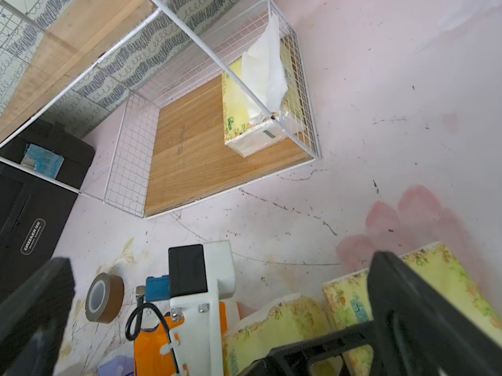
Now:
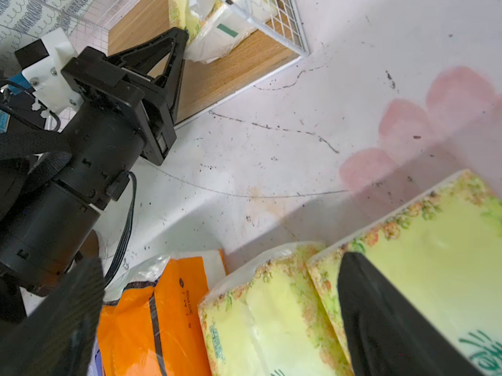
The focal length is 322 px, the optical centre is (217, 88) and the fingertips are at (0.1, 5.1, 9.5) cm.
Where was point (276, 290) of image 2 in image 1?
[284, 324]
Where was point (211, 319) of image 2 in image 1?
[231, 347]
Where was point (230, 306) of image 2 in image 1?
[247, 337]
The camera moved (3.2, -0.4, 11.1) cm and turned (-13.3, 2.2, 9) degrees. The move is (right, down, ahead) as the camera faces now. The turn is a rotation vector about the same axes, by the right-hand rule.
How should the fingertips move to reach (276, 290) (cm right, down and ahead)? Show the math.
In image 1: (284, 324)
Lens distortion: small, but non-square pixels can throw off triangulation
Depth by eye ≈ 18.5 cm
Right of the camera ≈ 3.4 cm
Down from the camera ≈ 10.9 cm
From the fingertips = (right, down, depth) − fingertips = (3.4, 10.9, 18.5) − (0.1, 5.1, 9.5) = (3.3, 5.8, 9.0) cm
Would closing now pinch that exact spot? no
